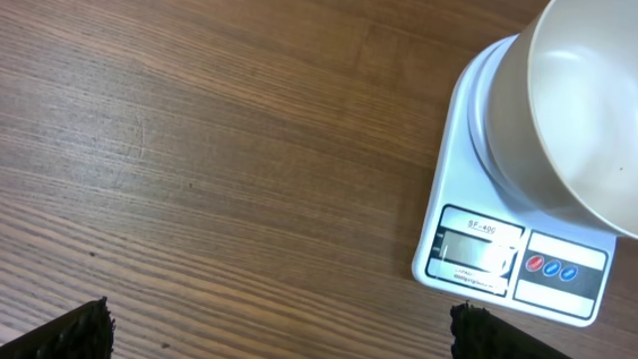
Please say distance from gripper finger tip until the white scale located at (501, 255). [centimeters]
approximately 23.8 cm
